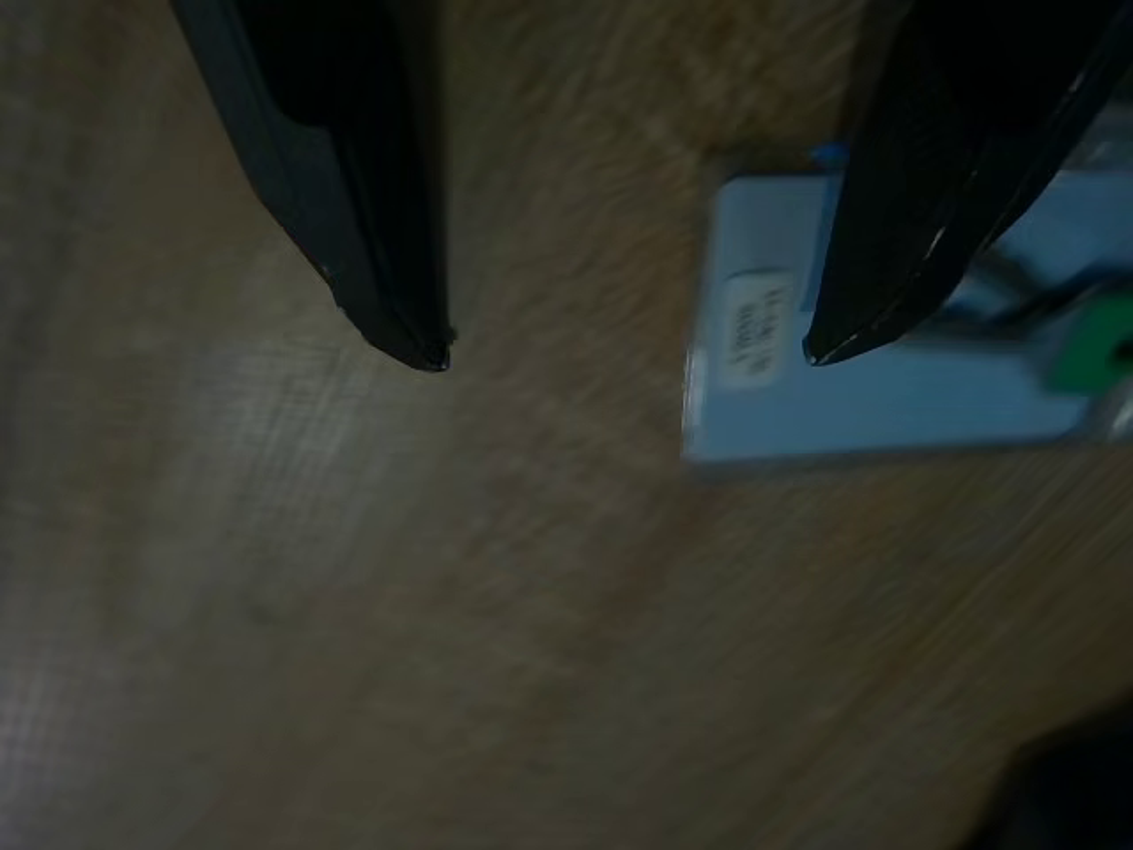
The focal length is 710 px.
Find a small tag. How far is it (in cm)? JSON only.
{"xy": [756, 296], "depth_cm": 12.3}
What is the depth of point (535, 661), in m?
0.168
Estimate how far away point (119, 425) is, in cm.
12.2
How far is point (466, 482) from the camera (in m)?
0.138
